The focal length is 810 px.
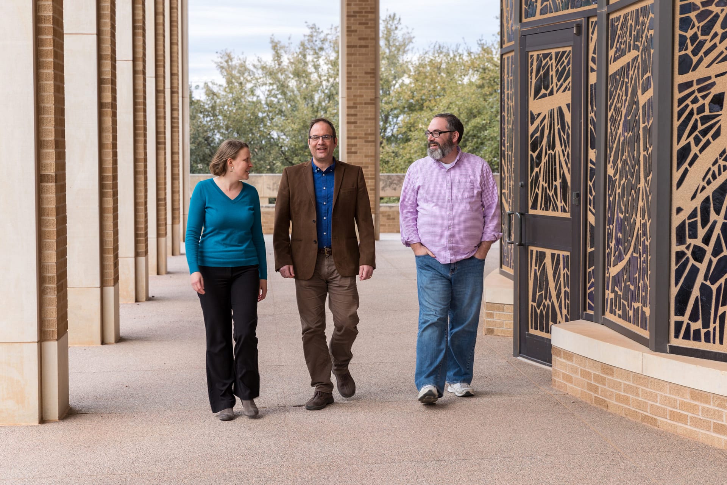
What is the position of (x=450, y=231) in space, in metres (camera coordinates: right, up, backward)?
(0.57, 0.07, -5.28)

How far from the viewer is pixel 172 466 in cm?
426

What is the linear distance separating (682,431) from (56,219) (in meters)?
3.97

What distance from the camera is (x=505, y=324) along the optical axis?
7719 mm

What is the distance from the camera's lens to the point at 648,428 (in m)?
4.82

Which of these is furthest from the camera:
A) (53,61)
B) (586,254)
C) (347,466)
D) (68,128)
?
(68,128)

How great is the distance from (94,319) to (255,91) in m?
24.9

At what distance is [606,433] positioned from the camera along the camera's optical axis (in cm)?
474

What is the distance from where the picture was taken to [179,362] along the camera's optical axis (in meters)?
6.73

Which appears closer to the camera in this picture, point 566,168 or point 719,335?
point 719,335

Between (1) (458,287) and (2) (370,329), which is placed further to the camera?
(2) (370,329)

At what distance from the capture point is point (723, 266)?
454 centimetres

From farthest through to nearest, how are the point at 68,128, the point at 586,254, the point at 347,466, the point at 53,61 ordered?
1. the point at 68,128
2. the point at 586,254
3. the point at 53,61
4. the point at 347,466

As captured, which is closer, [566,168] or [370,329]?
[566,168]

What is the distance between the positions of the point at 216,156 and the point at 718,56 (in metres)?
2.98

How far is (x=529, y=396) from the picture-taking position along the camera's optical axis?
18.2ft

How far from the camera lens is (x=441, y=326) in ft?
17.6

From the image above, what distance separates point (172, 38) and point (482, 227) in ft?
42.0

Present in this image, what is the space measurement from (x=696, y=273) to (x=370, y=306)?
528cm

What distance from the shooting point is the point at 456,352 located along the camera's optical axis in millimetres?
5578

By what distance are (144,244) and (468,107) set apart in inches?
839

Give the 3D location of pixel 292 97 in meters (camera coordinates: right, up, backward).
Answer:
(-2.75, 5.59, -31.38)

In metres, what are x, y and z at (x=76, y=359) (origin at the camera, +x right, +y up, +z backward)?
(-2.45, -1.00, -6.92)
